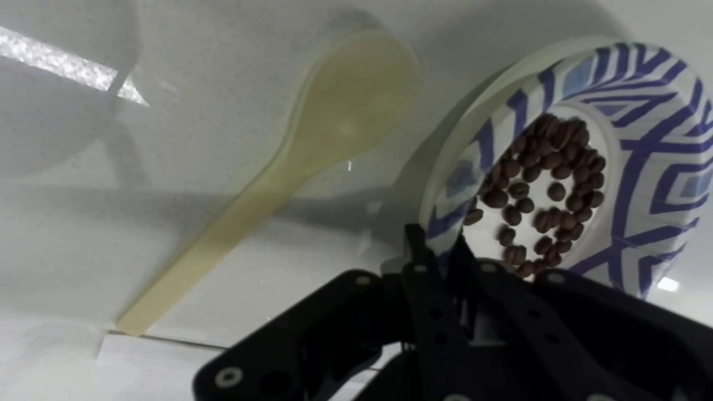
The segment joining the spot at pixel (385, 164) and the beans @ (556, 191) has a length of 0.083m.
A straight line from the patterned plate @ (640, 167) to the spot at pixel (260, 167) would be 0.167m long.
The 3D distance between the spot at pixel (71, 182) and the spot at pixel (9, 73) comes to 0.035m.
The segment joining the spot at pixel (680, 45) and the spot at pixel (685, 309) has a length of 0.198m.
Given the patterned plate @ (640, 167) and the spot at pixel (9, 73), the farther one from the lens is the patterned plate @ (640, 167).
The camera's distance to the beans @ (556, 191) comes out to 0.188m.
